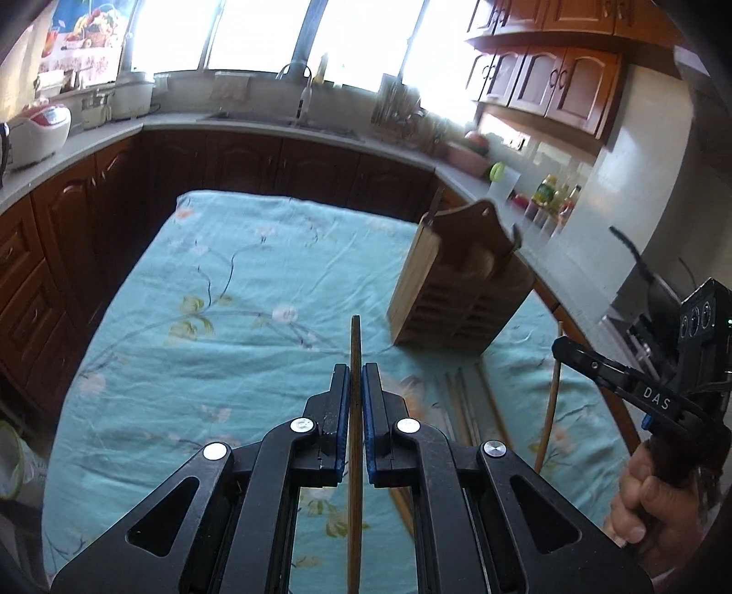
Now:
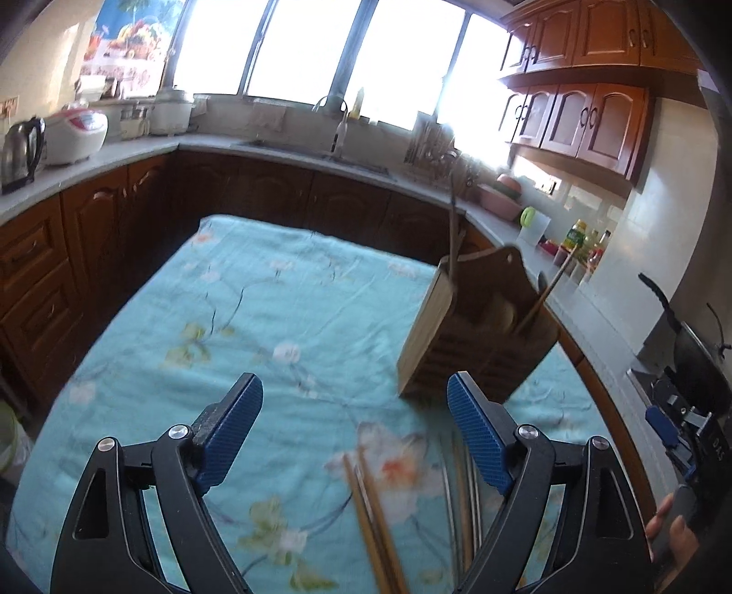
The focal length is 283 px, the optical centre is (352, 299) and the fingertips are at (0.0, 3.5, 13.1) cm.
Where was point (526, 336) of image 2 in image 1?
[505, 282]
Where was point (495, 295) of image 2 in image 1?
[474, 245]
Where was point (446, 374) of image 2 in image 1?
[435, 321]
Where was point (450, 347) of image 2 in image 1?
[437, 295]
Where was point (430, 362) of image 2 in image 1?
[420, 310]
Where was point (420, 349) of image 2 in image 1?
[410, 298]
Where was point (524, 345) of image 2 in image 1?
[504, 290]
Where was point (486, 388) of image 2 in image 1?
[473, 332]
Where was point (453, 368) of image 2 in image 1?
[442, 315]
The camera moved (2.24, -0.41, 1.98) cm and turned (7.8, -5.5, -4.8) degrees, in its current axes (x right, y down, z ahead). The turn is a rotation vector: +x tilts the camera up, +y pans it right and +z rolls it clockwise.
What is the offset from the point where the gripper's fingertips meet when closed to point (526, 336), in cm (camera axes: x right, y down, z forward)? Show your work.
Match in image 1: (505, 282)
Lens distortion: too large to triangulate
Depth ≈ 27.7 cm
Right of the camera ≈ 19.8 cm
Down from the camera ≈ 4.2 cm
Offset = (right, down, depth) - fingertips = (19.8, 4.2, 27.7) - (0.0, 3.5, 13.1) = (19.8, 0.7, 14.6) cm
If I closed now, would that point be between the fingertips? no
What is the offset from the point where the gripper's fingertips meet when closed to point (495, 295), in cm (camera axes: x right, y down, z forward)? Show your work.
Match in image 1: (474, 245)
Lens distortion: too large to triangulate
Depth ≈ 27.4 cm
Right of the camera ≈ 15.3 cm
Down from the camera ≈ -0.5 cm
Offset = (right, down, depth) - fingertips = (15.3, -0.5, 27.4) - (0.0, 3.5, 13.1) = (15.3, -4.0, 14.3) cm
If I closed now, would that point be between the fingertips? no
